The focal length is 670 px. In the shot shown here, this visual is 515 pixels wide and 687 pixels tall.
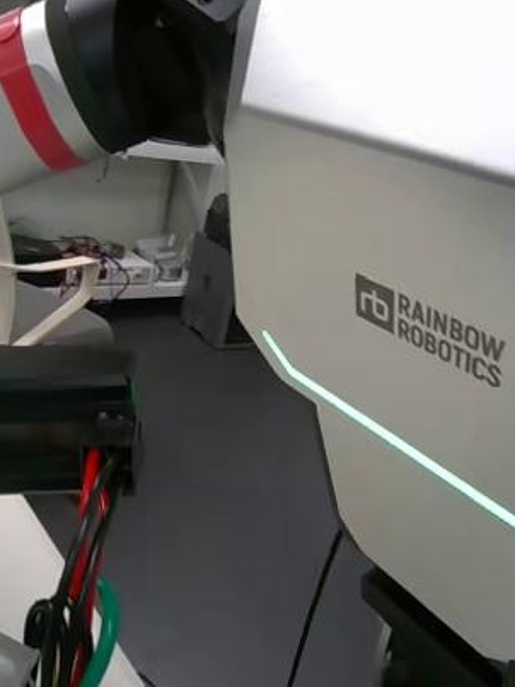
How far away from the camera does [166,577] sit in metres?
1.866

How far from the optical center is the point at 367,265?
21.2 cm

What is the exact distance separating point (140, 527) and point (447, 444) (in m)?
1.952

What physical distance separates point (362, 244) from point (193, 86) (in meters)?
0.204

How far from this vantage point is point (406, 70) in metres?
0.191

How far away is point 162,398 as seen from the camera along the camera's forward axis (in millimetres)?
2893

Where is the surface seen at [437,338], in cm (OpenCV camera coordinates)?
(5.3, -0.1, 20.0)

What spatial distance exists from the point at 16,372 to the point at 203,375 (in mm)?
3074

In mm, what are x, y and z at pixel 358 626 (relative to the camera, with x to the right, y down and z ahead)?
(283, 793, 1839)

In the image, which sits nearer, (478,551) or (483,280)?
(483,280)

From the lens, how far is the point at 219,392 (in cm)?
306.8

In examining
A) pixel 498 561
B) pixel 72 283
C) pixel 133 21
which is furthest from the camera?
pixel 72 283

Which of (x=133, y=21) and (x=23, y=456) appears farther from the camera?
(x=133, y=21)

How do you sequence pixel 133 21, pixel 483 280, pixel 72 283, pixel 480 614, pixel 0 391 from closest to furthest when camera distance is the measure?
1. pixel 0 391
2. pixel 483 280
3. pixel 480 614
4. pixel 133 21
5. pixel 72 283

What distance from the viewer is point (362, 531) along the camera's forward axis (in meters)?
0.307

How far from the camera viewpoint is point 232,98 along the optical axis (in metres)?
0.241

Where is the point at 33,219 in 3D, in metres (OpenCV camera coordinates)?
(-1.156, -0.640, 3.431)

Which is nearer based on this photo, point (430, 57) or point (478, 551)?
point (430, 57)

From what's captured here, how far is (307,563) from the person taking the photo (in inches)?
81.06

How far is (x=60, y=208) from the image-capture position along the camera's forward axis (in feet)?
11.501

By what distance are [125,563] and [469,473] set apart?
5.983ft

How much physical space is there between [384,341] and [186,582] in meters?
1.793

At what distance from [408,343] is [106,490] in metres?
0.111
